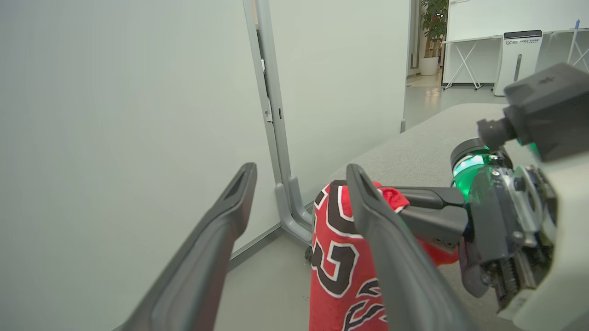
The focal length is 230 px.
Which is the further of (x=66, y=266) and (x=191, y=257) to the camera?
(x=66, y=266)

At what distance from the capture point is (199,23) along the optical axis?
21.17 inches

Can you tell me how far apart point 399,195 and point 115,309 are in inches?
28.89

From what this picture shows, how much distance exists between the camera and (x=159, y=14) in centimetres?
47.9

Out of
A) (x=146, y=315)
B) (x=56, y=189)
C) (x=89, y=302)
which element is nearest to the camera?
(x=146, y=315)

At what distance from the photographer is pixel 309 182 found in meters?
0.933

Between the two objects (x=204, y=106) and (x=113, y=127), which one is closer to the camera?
(x=113, y=127)

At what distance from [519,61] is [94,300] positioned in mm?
4015

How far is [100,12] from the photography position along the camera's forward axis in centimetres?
41.2

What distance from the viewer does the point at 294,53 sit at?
2.456 feet

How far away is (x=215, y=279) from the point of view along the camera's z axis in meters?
0.062

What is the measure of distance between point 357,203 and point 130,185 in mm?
581

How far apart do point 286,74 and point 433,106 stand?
9.010ft

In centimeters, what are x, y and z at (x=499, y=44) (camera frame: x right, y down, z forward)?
(277.1, -155.2, 290.3)

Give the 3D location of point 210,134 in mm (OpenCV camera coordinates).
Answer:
(-228, -67, 617)

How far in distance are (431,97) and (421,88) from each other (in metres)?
0.756

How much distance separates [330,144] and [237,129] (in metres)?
0.444

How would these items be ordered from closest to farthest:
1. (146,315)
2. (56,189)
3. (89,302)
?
(146,315) → (56,189) → (89,302)

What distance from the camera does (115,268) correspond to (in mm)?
519

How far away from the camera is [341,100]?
95.8 centimetres

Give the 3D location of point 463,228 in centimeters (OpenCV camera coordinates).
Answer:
(10.1, 4.1, 13.2)

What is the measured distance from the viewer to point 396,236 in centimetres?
7.2
